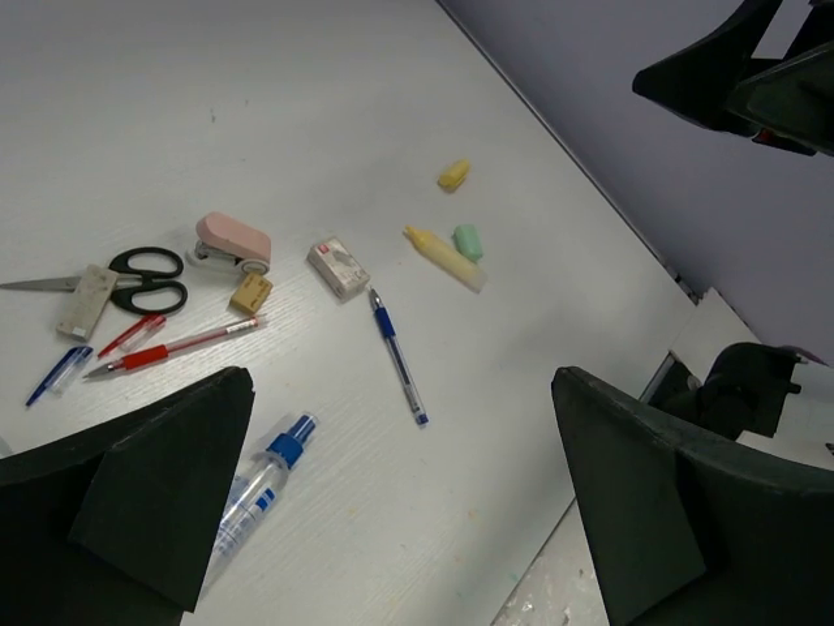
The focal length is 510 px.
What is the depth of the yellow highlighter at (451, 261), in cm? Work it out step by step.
Actual size ≈ 10.3 cm
Opposite edges: (405, 227), (483, 285)
Apparent size = √((483 - 405)² + (285 - 227)²) = 97 px
Depth = focal length · actual size / apparent size = 510 · 10.3 / 97 = 54.2 cm
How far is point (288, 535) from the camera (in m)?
0.362
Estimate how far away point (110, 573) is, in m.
0.084
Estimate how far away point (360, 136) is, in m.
0.570
